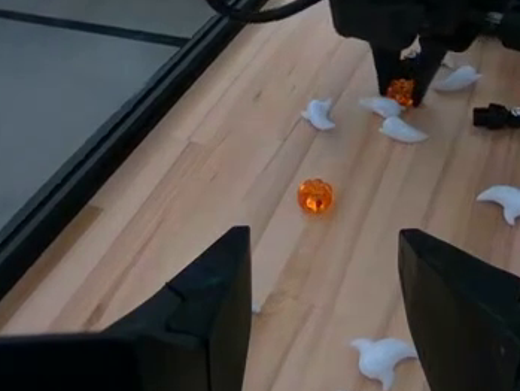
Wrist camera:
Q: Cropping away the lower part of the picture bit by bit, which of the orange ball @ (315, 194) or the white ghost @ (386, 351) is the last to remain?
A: the orange ball
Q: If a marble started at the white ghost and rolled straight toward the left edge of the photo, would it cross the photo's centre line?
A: yes
